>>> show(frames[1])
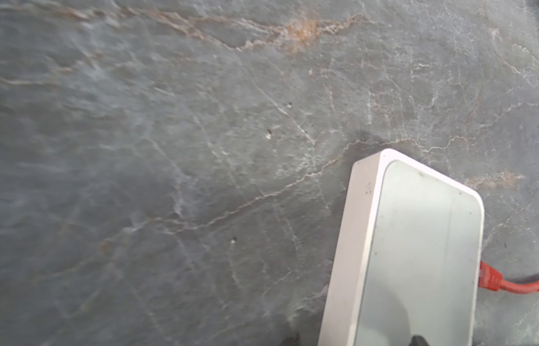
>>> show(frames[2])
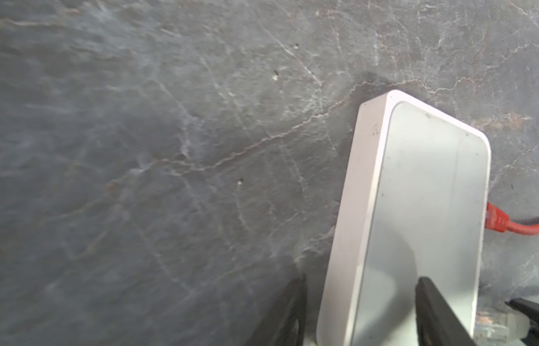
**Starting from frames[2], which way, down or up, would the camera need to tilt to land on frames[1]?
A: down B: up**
B: up

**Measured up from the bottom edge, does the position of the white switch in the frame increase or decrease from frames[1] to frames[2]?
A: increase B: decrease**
A: increase

